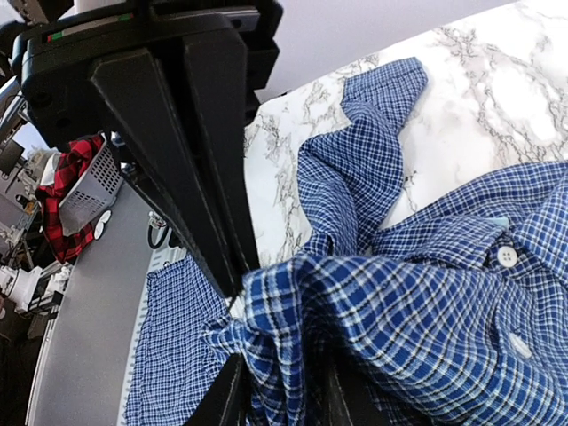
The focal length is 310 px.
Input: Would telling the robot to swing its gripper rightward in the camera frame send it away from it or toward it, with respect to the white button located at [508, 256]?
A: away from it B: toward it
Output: B: toward it
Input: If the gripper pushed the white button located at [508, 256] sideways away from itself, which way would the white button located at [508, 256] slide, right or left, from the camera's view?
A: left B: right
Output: B: right
